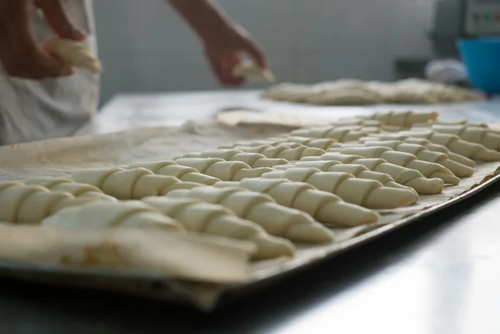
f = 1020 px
Input: How far is pixel <88, 216> to the unbaked croissant at pixel <308, 201> in centimetres? Just the number.
Output: 16.6
Input: Tell me the distance from the viewpoint to pixel <0, 43>. Report lengths in centimetres. Just the number.
Output: 99.8
Input: Relative to the camera, is pixel <197, 131> farther off than the unbaked croissant at pixel <308, 201>?
Output: Yep.
Input: how far apart pixel <197, 131> and pixel <133, 265>
Report lengths in centimetres. Just the number.
Output: 42.9
Input: What depth would a depth sensor at the camera report for pixel <133, 265> in centimetres? Just the number.
Output: 67.4
